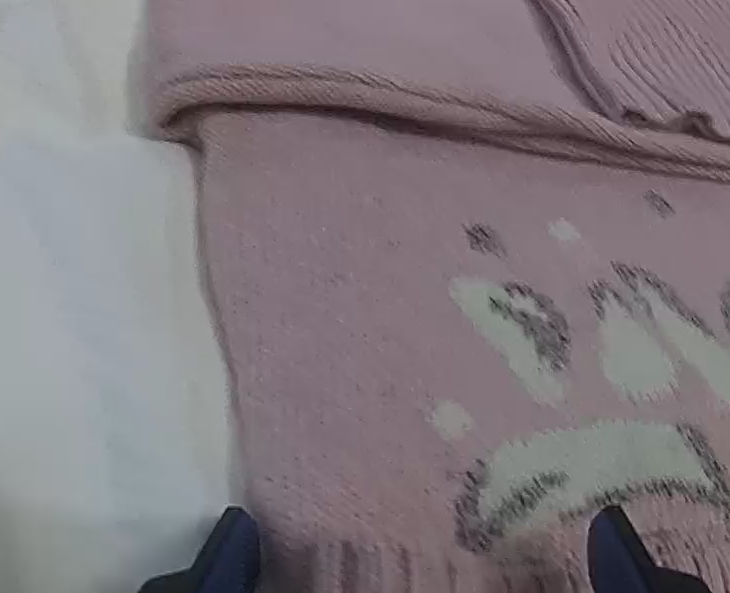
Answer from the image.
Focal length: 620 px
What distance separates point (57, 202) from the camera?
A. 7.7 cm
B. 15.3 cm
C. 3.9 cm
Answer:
B
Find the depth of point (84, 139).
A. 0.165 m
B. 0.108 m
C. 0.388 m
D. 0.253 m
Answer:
A
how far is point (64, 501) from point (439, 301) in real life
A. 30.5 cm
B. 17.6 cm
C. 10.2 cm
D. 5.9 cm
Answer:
C
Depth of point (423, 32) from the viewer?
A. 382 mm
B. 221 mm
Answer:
B
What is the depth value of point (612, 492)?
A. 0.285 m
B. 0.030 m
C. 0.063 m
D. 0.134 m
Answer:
D
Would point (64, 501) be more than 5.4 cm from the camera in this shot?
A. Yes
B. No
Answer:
A
